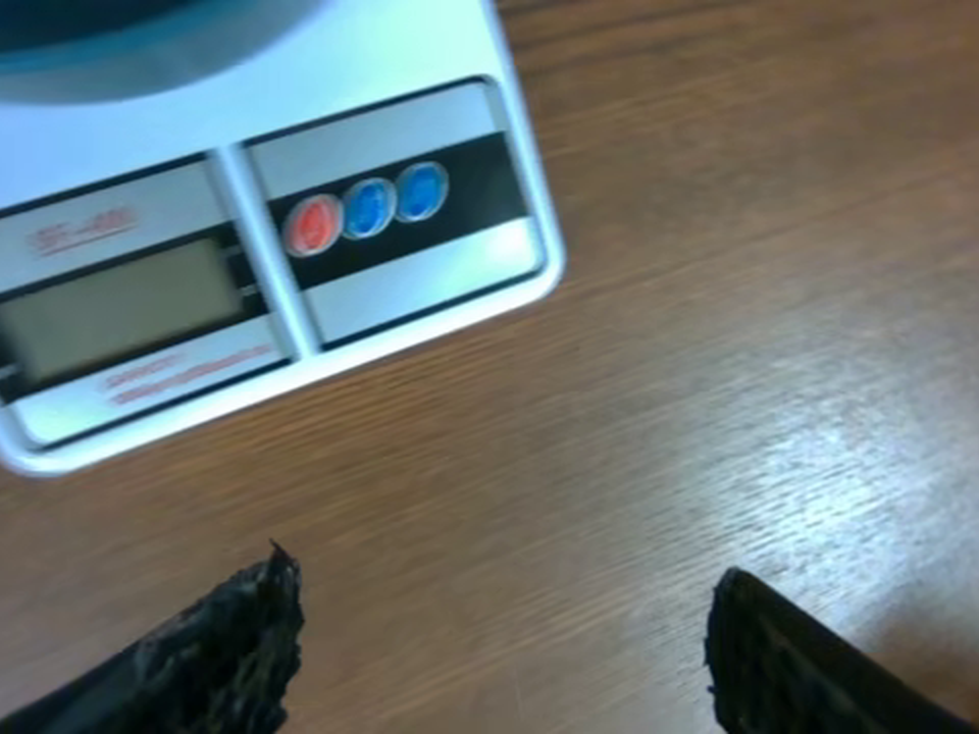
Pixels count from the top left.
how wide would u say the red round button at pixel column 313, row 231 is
About 1.4 cm, judging by the image.

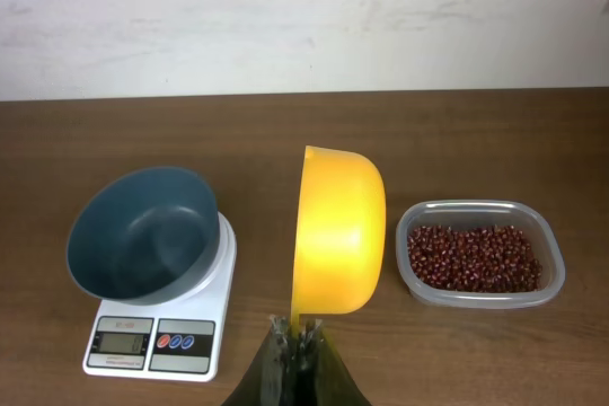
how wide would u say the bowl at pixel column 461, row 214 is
About 16.4 cm, judging by the image.

